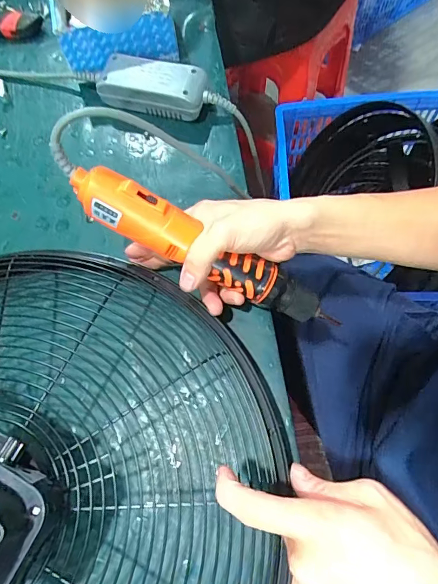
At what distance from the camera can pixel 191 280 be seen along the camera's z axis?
1.081ft

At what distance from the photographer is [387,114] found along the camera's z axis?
858 millimetres

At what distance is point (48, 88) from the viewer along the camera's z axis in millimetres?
496

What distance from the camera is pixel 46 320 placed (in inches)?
15.09

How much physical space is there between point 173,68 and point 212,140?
0.09 metres

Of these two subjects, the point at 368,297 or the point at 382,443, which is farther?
the point at 368,297

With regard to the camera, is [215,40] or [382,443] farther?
[215,40]

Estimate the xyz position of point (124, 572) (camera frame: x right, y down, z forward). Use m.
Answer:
(-0.076, 0.226, 0.322)

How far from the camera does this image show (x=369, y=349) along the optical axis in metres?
0.50

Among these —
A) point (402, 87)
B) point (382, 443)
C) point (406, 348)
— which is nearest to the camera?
point (382, 443)

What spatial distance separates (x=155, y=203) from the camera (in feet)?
1.06

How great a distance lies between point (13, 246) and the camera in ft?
1.42

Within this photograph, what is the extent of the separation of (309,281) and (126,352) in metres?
0.26

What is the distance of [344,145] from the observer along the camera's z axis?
100.1cm

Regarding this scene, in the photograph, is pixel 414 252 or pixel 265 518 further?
pixel 414 252

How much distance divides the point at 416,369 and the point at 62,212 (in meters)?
0.44

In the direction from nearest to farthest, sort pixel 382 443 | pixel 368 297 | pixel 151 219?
pixel 151 219 → pixel 382 443 → pixel 368 297

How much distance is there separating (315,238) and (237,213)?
0.257 feet

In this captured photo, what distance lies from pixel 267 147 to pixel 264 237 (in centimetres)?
86.3

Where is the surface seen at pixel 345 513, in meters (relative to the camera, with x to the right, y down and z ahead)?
(0.073, 0.129, 0.232)

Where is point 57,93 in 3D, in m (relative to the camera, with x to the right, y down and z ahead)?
(-0.200, -0.245, 0.493)

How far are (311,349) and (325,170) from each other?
731 millimetres

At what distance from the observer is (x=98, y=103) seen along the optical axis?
499mm
